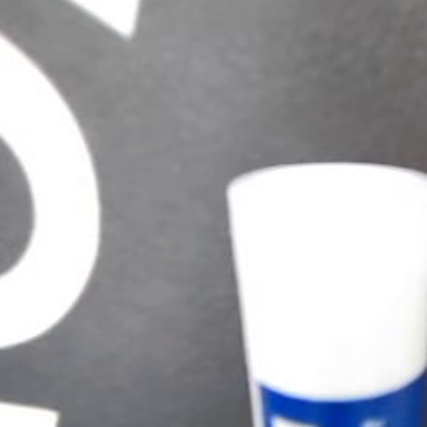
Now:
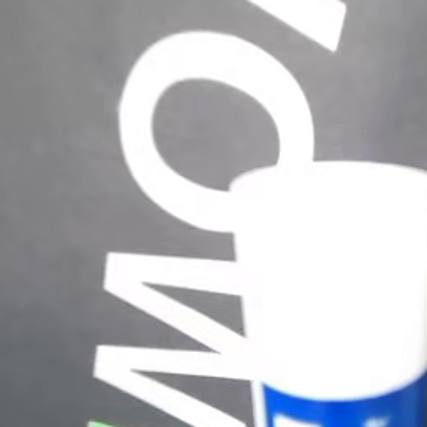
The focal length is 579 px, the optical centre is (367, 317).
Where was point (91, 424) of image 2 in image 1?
out of view
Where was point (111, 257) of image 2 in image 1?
out of view
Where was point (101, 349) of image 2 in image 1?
out of view
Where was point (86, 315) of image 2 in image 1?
out of view
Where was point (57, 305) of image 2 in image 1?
out of view
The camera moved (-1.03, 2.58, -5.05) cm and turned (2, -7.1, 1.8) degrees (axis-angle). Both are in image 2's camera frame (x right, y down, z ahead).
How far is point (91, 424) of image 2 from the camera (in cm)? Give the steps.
Same point in image 1: out of view, so can't triangulate
Depth ≈ 14.9 cm
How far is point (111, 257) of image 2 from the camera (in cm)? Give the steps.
Same point in image 1: out of view, so can't triangulate
Depth ≈ 13.1 cm
